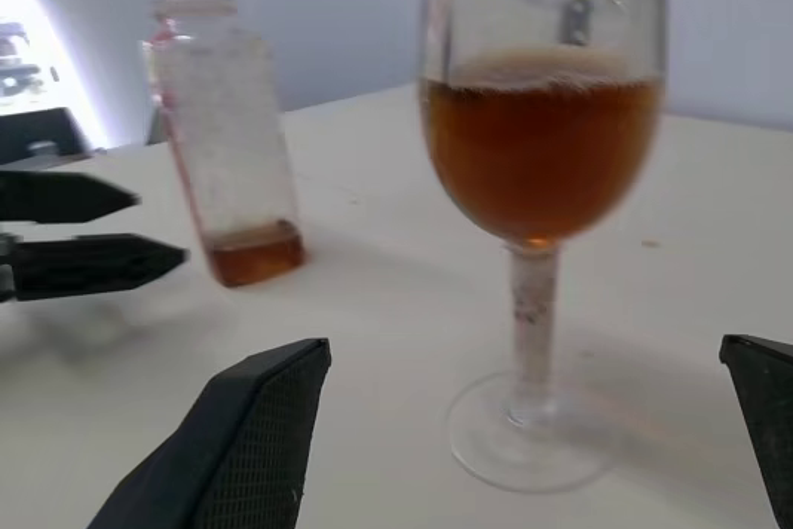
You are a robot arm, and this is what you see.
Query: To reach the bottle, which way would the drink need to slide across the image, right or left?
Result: Left.
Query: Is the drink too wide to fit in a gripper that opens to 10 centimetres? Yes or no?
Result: No.
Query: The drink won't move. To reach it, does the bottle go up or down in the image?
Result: Down.
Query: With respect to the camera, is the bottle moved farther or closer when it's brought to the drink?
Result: Closer.
